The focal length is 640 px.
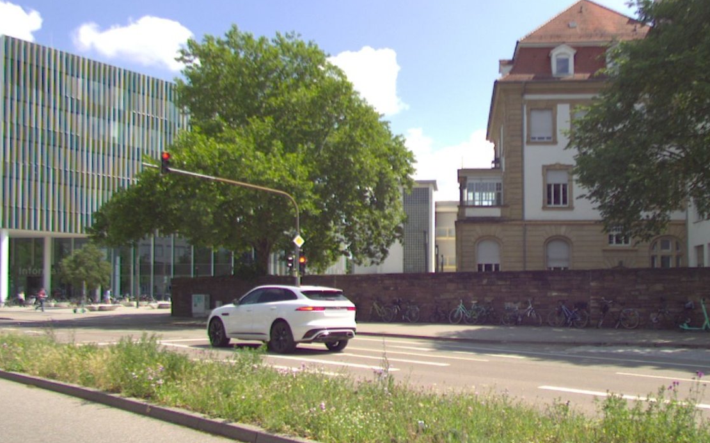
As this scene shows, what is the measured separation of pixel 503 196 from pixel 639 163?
25099mm

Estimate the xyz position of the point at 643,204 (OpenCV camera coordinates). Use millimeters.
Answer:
(9510, -561, 20178)

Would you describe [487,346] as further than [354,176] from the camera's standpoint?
No

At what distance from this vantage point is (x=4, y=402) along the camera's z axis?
8.66 meters

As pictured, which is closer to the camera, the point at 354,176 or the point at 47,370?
the point at 47,370

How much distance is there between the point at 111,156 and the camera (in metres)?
80.8

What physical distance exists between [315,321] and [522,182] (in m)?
30.1

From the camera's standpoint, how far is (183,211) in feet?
104

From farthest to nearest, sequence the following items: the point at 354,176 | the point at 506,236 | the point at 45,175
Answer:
1. the point at 45,175
2. the point at 506,236
3. the point at 354,176

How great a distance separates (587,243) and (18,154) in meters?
61.3

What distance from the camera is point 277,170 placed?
29532 mm

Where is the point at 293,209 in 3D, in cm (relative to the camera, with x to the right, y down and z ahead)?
(-275, -53, 3047)

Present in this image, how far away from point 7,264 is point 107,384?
71.4m

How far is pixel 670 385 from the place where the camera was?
10.1 m

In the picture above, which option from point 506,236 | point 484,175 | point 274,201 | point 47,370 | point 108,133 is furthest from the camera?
point 108,133

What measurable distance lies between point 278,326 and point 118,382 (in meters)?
7.13

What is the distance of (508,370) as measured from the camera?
41.2ft

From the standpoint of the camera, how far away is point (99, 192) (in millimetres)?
79369

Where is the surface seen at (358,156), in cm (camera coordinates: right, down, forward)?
(29, -322, 3370)

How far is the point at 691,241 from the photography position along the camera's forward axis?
39.1 m

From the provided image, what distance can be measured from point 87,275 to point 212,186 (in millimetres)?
34932

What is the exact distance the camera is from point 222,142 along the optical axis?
3483cm

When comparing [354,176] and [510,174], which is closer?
[354,176]
